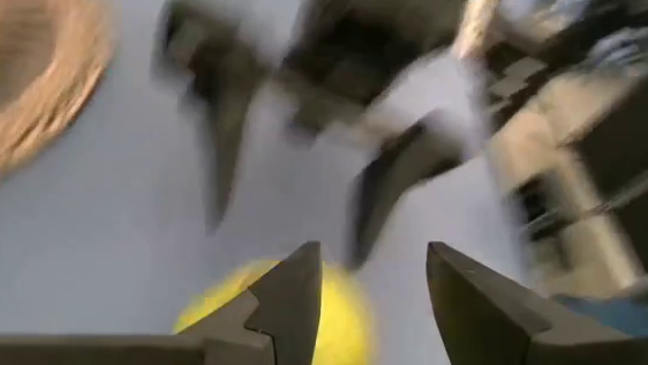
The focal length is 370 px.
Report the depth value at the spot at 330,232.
25.2 cm
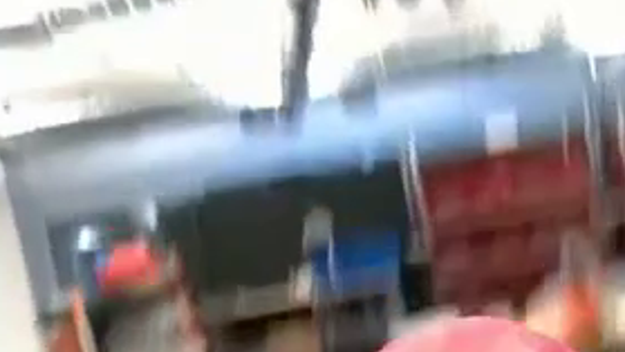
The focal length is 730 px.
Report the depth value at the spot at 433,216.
399.6 cm
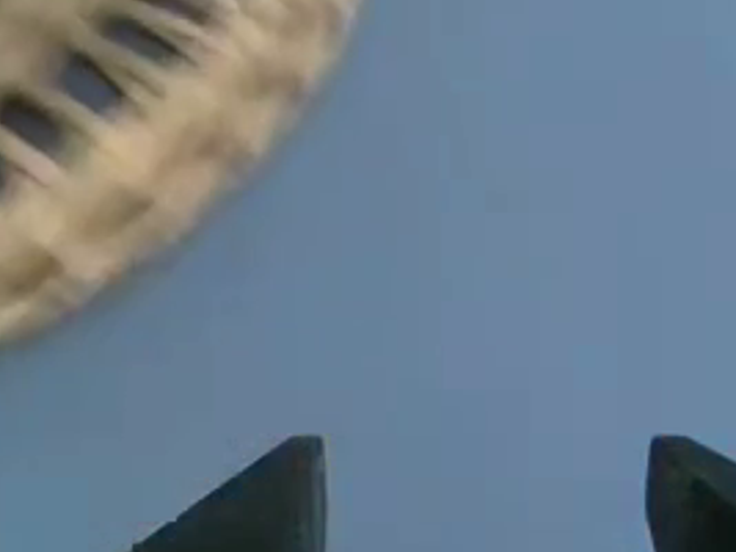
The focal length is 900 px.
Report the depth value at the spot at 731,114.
26.6 cm
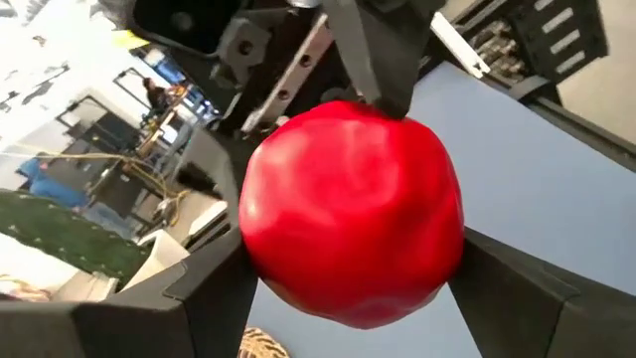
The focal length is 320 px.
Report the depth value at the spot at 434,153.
8.6 cm
